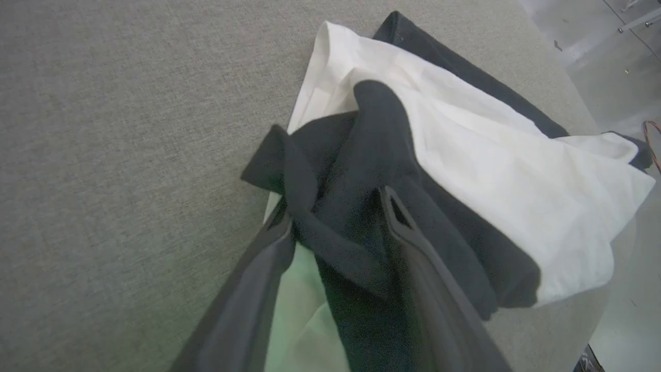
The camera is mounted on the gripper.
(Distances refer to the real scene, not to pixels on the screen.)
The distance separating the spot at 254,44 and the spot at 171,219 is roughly 108mm.
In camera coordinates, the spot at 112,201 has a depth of 103mm.
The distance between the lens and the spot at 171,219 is 109mm.
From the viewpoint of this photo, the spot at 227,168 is 124mm away.
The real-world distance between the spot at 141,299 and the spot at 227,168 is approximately 63mm.
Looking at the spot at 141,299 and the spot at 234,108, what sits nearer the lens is the spot at 141,299.
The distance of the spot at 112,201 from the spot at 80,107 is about 46mm.
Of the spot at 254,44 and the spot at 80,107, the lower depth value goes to the spot at 80,107.
